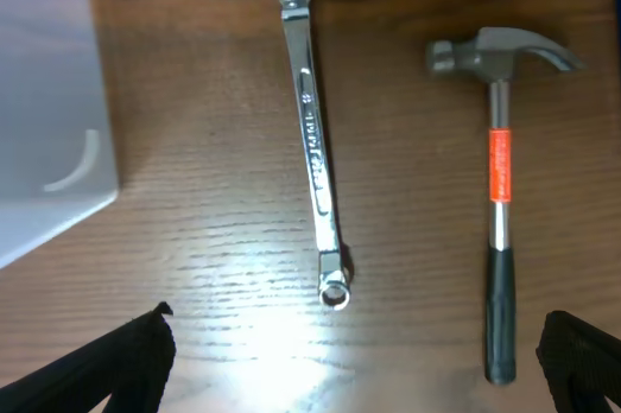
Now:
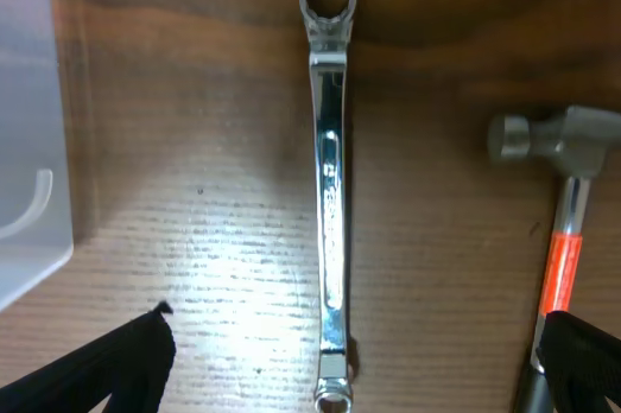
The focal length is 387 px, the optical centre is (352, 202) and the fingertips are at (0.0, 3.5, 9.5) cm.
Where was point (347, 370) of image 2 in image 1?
[343, 271]
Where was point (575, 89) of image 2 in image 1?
[488, 17]
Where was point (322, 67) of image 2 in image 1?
[292, 20]
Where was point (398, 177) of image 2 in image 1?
[362, 103]
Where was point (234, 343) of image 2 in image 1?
[250, 259]
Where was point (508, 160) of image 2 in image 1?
[440, 74]
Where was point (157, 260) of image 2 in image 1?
[182, 195]
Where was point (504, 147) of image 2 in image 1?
[435, 65]
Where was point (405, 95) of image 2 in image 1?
[359, 37]
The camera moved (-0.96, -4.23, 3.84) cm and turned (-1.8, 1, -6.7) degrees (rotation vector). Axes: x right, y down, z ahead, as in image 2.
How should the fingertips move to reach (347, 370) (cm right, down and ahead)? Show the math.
In image 1: (343, 271)
Lens distortion: small
Without the rotation = (343, 271) rotated by (1.8, -1, 6.7) degrees = (329, 257)
Parallax in y = 257 - 370 = -113 px
Pixels from centre = 257 - 202 = 55 px
Depth = (focal length * move down - pixels from centre * move ahead) / parallax = (387 * (-4.23) - 55 * 3.84) / (-113) = (-1637.01 - 211.2) / (-113) = -1848.21 / (-113) = 16.4 cm
Right of the camera = (x - centre x) * depth / focal length = (347 - 352) * 16.4 / 387 = -0.2 cm
Down from the camera = (y - centre y) * depth / focal length = (370 - 202) * 16.4 / 387 = 7.1 cm
Offset = (right, down, depth) - fingertips = (-0.2, 7.1, 16.4) - (0.0, 3.5, 9.5) = (-0.2, 3.6, 6.9) cm
Is that point where the fingertips would close? no
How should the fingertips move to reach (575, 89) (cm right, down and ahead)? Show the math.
In image 1: (488, 17)
Lens distortion: small
Without the rotation = (488, 17) rotated by (1.8, -1, 6.7) degrees = (504, 20)
Parallax in x = 504 - 575 = -71 px
Pixels from centre = 504 - 352 = 152 px
Depth = (focal length * move right - pixels from centre * move ahead) / parallax = (387 * (-0.96) - 152 * 3.84) / (-71) = (-371.52 - 583.68) / (-71) = -955.2 / (-71) = 13.5 cm
Right of the camera = (x - centre x) * depth / focal length = (575 - 352) * 13.5 / 387 = 7.8 cm
Down from the camera = (y - centre y) * depth / focal length = (89 - 202) * 13.5 / 387 = -3.9 cm
Offset = (right, down, depth) - fingertips = (7.8, -3.9, 13.5) - (0.0, 3.5, 9.5) = (7.8, -7.4, 4.0) cm
Is that point where the fingertips would close? no
